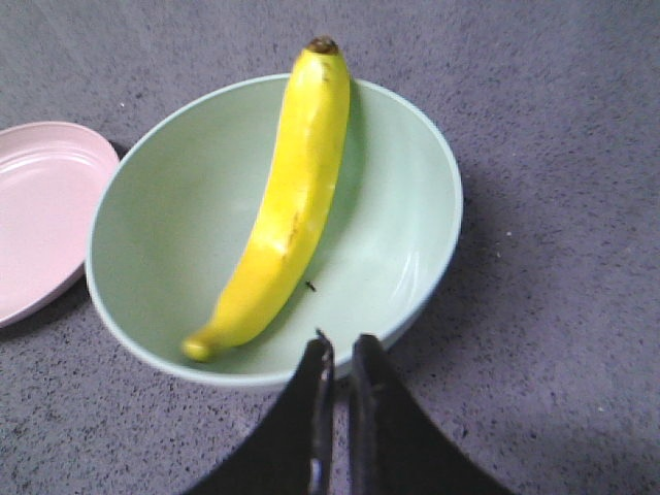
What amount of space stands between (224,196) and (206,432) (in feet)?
0.497

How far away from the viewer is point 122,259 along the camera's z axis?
0.283 m

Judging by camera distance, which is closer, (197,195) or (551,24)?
(197,195)

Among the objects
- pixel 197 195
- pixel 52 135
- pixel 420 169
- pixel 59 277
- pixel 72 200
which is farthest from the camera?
pixel 52 135

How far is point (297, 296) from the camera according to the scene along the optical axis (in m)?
0.329

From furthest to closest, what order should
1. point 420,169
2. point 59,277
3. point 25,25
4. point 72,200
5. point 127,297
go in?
1. point 25,25
2. point 72,200
3. point 59,277
4. point 420,169
5. point 127,297

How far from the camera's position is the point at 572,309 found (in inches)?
12.01

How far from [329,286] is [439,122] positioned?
17.3 cm

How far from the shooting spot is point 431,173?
28.2cm

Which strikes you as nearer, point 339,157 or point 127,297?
point 127,297

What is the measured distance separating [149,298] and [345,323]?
4.50 inches

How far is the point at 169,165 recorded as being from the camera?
0.321 m

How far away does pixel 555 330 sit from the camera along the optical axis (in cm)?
30.0

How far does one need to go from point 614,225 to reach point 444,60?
0.208m

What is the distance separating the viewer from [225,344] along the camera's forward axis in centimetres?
28.4

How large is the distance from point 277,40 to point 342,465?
0.477 meters

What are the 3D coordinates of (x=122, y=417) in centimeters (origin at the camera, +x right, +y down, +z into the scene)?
(-12.9, 11.0, 31.0)

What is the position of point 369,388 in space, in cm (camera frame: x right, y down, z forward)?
(0.6, 2.7, 8.9)

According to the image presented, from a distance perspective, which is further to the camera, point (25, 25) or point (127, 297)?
point (25, 25)

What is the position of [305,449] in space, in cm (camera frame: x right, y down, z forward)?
(-0.4, 3.0, 7.2)

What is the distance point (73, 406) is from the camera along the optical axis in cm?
31.9

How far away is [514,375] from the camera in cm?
28.8

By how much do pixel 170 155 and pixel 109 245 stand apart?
0.237 ft
